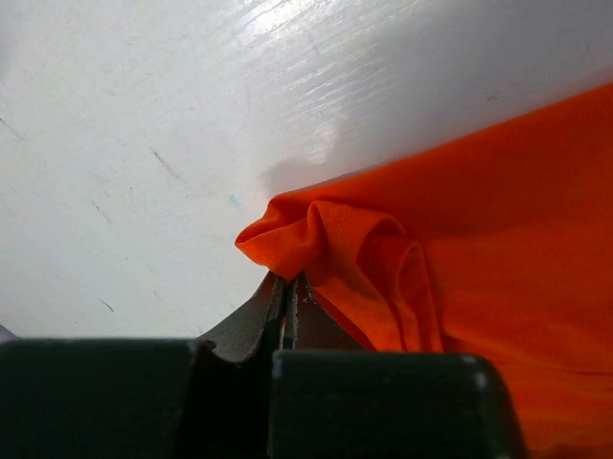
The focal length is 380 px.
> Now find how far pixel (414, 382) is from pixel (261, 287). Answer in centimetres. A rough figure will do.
Estimated: 9 centimetres.
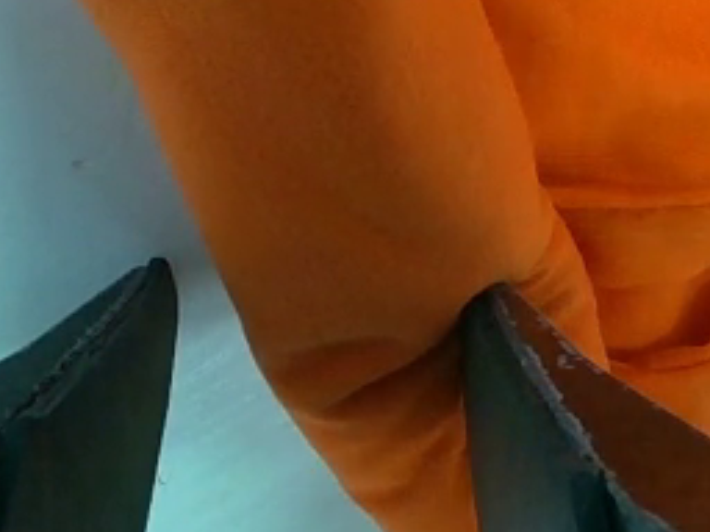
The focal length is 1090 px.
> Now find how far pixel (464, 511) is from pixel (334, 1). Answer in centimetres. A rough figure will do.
Estimated: 8 centimetres.
